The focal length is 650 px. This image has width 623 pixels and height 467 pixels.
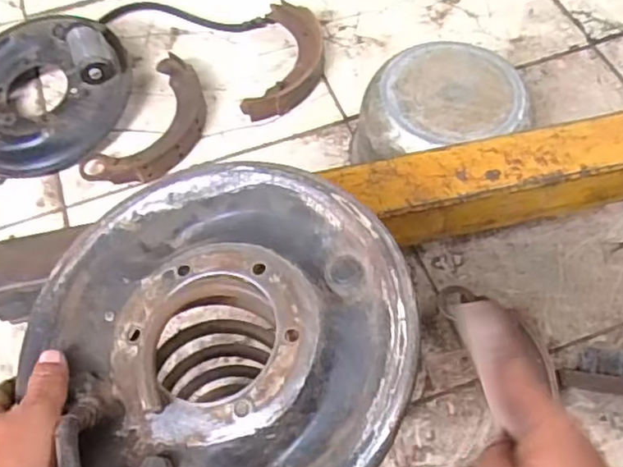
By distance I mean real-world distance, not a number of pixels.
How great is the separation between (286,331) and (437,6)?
739mm

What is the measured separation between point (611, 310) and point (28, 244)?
64.3 cm

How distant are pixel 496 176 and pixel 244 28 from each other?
1.698ft

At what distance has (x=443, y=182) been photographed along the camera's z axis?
65.1 centimetres

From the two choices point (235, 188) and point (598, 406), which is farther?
point (598, 406)

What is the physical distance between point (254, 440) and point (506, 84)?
1.790 ft

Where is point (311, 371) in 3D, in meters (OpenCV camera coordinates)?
(0.000, 0.088, 0.415)

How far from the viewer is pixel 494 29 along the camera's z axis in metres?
0.98

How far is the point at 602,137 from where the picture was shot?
2.219 ft

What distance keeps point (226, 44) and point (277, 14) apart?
91mm

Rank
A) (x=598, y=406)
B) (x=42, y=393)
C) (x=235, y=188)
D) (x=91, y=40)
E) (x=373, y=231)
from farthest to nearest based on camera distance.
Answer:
1. (x=91, y=40)
2. (x=598, y=406)
3. (x=235, y=188)
4. (x=373, y=231)
5. (x=42, y=393)

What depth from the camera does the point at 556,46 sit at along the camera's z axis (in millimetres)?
962

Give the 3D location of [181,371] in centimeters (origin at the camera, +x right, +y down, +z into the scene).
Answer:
(-11.4, 12.1, 56.8)

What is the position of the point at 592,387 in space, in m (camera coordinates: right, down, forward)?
(0.301, 0.166, 0.700)

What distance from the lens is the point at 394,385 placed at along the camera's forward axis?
0.39 metres

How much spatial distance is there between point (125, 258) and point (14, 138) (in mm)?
490

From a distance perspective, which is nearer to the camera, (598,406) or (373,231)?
(373,231)

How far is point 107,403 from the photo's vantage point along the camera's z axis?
1.402 ft

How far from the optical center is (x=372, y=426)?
379 mm

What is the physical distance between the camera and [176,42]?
992mm

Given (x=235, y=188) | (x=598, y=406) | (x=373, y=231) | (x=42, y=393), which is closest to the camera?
(x=42, y=393)

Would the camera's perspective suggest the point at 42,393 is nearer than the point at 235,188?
Yes

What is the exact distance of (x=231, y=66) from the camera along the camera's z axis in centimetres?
97.9
